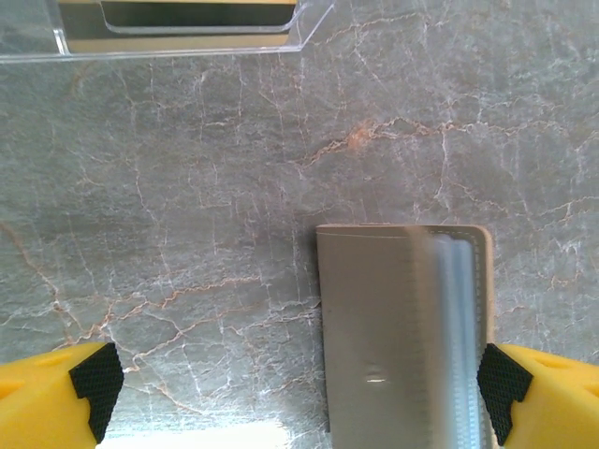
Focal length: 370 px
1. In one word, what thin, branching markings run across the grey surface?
Veins
2. The tray at (178, 42): does the gripper go up or down in its camera picture to point straight at it?
up
3. how much left or right till im lined up with the tray at (178, 42)
[centimetres] No need to be exact.
left by 5 cm
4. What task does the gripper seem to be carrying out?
Handling a wallet-like item
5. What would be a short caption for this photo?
Yellow gripper over a brown folding case
